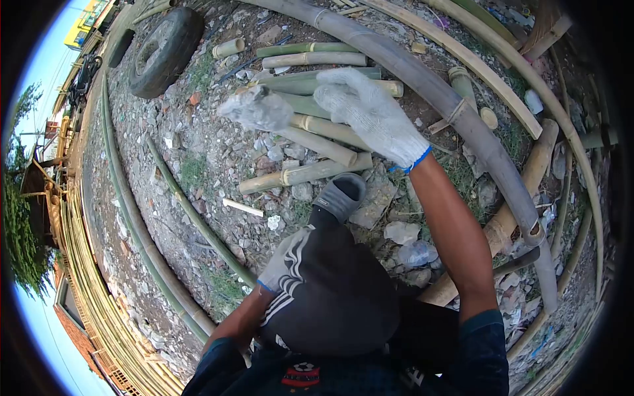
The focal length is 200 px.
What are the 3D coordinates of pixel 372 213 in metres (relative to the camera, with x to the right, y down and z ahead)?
(0.160, 0.051, 0.544)

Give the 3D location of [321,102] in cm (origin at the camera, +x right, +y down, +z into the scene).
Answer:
(0.8, -10.0, 20.5)

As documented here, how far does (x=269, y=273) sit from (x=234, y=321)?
0.404 ft

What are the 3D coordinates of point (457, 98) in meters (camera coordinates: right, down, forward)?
(0.321, -0.216, 0.333)

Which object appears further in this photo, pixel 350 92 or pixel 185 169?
pixel 185 169

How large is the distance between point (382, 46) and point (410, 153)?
354mm

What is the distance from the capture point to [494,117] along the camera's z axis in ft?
1.284

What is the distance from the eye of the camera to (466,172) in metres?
0.467

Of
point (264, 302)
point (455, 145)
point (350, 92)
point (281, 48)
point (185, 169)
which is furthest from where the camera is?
point (185, 169)

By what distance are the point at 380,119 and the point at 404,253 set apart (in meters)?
0.463

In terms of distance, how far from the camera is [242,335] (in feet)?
1.005

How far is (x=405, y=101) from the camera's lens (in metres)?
0.497

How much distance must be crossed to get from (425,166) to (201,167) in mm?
758

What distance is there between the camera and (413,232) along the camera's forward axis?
20.72 inches

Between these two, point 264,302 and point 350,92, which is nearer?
point 350,92

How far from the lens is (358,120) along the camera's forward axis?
0.206 metres

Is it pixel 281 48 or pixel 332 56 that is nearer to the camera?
pixel 332 56

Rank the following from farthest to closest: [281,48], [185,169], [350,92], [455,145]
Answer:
[185,169] → [281,48] → [455,145] → [350,92]

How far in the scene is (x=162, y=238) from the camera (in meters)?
0.791

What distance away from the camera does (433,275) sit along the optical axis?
0.502m

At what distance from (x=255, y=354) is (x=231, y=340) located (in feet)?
0.203

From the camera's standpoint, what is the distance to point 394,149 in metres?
0.221

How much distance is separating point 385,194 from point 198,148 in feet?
2.319
